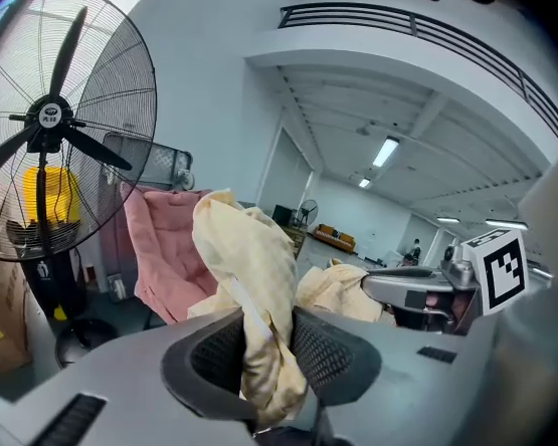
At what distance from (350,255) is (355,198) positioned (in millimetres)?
2377

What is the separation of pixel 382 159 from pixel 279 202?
101.45 inches

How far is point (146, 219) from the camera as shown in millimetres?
549

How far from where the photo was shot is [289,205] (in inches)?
190.98

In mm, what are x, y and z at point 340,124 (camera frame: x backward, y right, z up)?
(-2685, 1236, 1985)

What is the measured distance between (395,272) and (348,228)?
262.73 inches

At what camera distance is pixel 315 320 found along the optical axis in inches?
3.33

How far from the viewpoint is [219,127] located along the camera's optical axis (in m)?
1.460

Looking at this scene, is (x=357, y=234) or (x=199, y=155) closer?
(x=199, y=155)

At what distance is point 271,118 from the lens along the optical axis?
7.490 ft

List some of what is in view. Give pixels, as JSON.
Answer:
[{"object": "chair", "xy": [163, 256]}, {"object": "cloth", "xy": [253, 301]}]

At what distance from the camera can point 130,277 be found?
603mm

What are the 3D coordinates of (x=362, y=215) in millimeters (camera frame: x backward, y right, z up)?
(-5962, 3475, 347)

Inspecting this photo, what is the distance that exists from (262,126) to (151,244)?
2.318 metres

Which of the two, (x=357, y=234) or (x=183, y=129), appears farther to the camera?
(x=357, y=234)

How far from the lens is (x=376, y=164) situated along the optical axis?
3.014 m

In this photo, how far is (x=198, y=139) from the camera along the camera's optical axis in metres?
1.291

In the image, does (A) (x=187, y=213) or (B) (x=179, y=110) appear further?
(B) (x=179, y=110)
